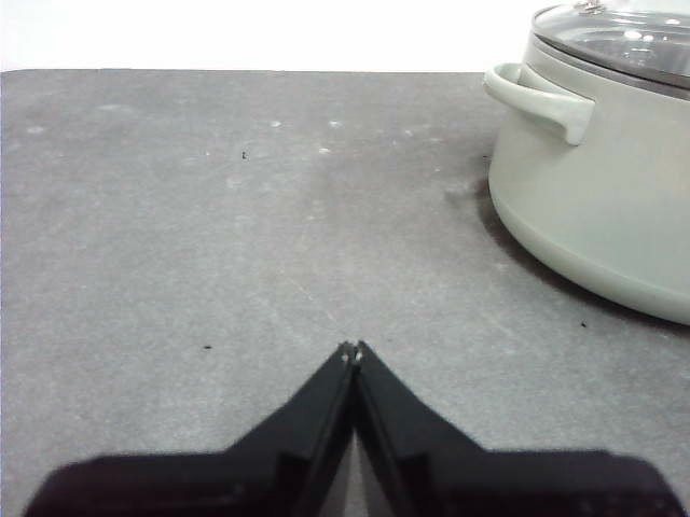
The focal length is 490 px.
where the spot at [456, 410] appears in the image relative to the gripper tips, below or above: Below
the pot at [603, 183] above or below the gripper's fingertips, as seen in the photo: Above
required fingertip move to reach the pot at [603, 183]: Right 13.2 cm, up 1.8 cm, forward 14.2 cm
